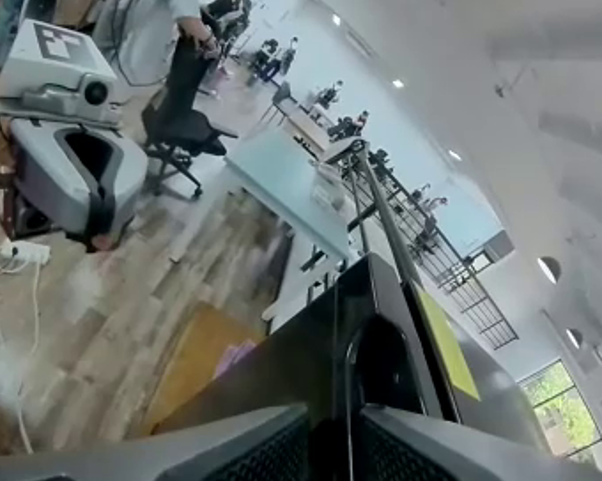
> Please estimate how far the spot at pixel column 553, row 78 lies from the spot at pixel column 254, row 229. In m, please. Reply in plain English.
The estimated distance from the spot at pixel column 254, row 229 to the spot at pixel column 553, row 78 is 3.944 meters.
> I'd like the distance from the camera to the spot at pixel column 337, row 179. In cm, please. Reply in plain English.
The z-distance from the camera to the spot at pixel column 337, row 179 is 234.2 centimeters.
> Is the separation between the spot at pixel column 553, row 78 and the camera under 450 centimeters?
yes
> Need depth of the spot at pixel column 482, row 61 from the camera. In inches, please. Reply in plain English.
The spot at pixel column 482, row 61 lies at roughly 121.0 inches from the camera.
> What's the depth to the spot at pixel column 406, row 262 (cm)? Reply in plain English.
The distance from the camera to the spot at pixel column 406, row 262 is 118.9 centimeters.
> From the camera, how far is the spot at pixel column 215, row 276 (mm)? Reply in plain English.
Seen from the camera, the spot at pixel column 215, row 276 lies at a depth of 1770 millimeters.
